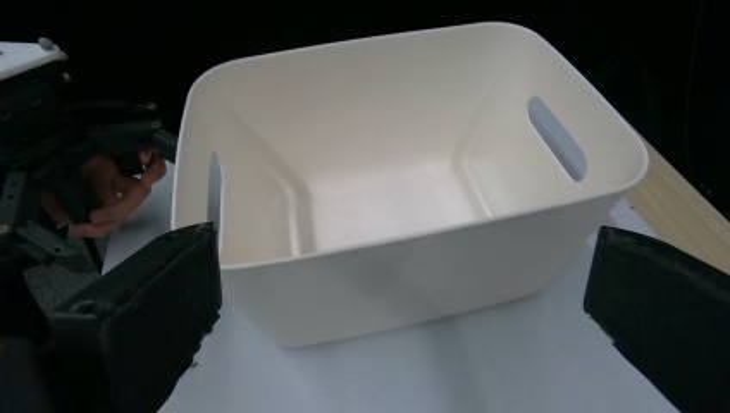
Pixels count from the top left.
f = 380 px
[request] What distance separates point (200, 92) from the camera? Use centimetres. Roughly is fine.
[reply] 27 centimetres.
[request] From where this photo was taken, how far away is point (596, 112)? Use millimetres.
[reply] 249 millimetres.
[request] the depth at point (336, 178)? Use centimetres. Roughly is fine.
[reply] 39 centimetres.
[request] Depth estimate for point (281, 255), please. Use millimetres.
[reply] 338 millimetres.
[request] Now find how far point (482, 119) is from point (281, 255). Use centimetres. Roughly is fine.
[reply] 23 centimetres.
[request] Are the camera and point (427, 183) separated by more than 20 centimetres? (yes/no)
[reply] Yes.
